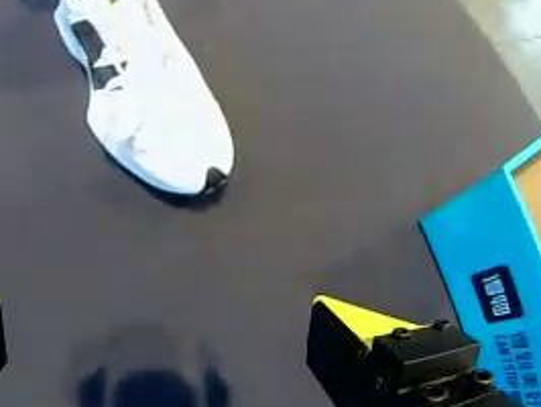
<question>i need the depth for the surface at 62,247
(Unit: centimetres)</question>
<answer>34.8</answer>
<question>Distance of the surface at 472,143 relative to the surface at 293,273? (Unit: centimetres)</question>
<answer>30.9</answer>
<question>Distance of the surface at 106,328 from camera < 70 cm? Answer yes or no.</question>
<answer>Yes.</answer>
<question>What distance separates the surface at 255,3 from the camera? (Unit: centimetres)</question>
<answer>50.1</answer>
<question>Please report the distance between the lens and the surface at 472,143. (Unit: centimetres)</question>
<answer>52.3</answer>
